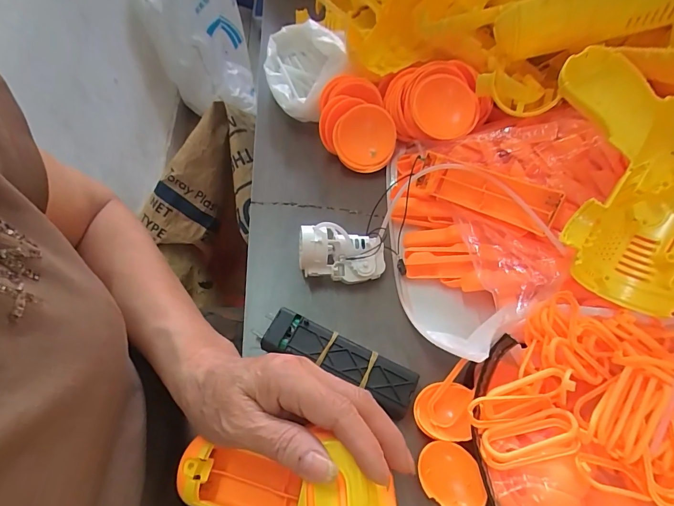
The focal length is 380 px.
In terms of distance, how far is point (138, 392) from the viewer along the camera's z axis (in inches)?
9.39

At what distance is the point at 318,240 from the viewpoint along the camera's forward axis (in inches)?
11.53

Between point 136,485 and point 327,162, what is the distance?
1.021ft

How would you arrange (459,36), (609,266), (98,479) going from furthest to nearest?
(459,36)
(609,266)
(98,479)

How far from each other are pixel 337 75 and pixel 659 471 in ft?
1.304

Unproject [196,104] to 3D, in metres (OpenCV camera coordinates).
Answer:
(-0.507, -0.538, 1.379)

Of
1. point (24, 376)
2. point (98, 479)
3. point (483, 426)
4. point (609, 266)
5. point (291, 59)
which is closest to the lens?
point (24, 376)

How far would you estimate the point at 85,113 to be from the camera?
100.7 cm

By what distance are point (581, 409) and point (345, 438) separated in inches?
5.88

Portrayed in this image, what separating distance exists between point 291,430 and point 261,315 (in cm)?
11.1

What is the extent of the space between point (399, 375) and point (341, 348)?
4.4cm

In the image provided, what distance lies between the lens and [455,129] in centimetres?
35.0

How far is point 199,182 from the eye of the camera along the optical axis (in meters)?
0.650

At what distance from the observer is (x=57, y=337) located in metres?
0.178

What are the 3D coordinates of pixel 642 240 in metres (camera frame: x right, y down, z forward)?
(0.199, -0.008, 0.248)

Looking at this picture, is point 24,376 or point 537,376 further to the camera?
point 537,376

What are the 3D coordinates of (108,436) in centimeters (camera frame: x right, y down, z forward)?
(-12.2, 9.8, 20.3)

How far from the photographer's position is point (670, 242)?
0.789ft

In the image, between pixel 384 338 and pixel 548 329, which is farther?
pixel 384 338

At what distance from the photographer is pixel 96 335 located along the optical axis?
0.648ft

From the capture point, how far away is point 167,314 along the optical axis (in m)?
0.264

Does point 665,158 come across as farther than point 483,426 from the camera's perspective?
Yes
